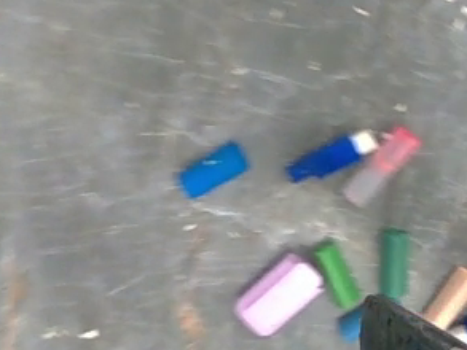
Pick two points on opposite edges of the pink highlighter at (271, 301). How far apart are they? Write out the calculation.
Real size: about 4.4 cm
Opposite edges: (245, 325), (312, 266)
Apparent size = sqrt((312 - 245)^2 + (325 - 266)^2) = 89 px
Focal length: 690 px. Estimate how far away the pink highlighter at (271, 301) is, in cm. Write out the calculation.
Distance from the camera = focal length * real size / apparent size = 690 * 4.4 / 89 = 34.1 cm
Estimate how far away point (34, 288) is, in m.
0.38
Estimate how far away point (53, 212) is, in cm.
36.3
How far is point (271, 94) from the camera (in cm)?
31.8
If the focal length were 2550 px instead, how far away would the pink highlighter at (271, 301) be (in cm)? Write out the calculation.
Distance from the camera = focal length * real size / apparent size = 2550 * 4.4 / 89 = 126.1 cm
